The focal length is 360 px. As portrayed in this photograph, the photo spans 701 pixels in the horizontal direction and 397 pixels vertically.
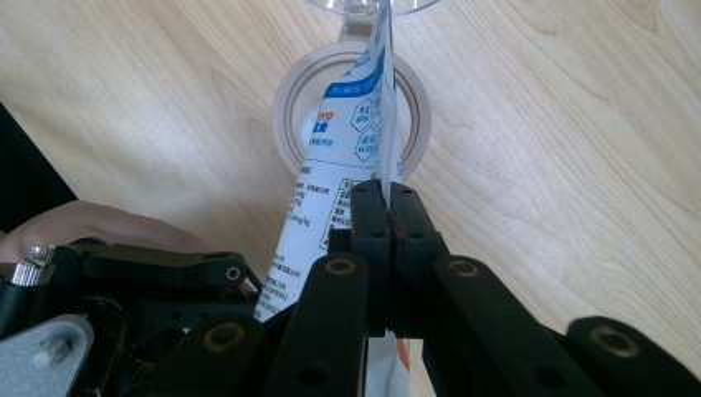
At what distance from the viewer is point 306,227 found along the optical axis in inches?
5.45

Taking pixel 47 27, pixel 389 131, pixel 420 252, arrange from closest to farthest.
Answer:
pixel 420 252, pixel 389 131, pixel 47 27

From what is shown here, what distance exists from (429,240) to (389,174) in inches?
1.58

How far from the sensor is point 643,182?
0.898 ft

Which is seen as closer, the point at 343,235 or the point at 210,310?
the point at 343,235

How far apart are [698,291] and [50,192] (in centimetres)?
50.7

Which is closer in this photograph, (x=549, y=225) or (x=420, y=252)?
(x=420, y=252)

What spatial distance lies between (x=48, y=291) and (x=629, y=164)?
1.158ft

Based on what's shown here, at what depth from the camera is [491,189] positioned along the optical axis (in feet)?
0.89

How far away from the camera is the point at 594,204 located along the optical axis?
274 mm

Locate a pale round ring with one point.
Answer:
(290,106)

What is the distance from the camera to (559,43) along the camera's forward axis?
0.27m

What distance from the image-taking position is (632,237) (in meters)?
0.28

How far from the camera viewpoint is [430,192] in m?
0.27

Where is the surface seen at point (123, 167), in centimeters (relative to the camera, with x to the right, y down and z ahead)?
(-17.0, -2.3, 26.9)

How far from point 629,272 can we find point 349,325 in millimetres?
309

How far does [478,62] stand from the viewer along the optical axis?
270 millimetres

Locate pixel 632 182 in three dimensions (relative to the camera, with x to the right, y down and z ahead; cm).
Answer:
(21.7, -1.2, 27.4)
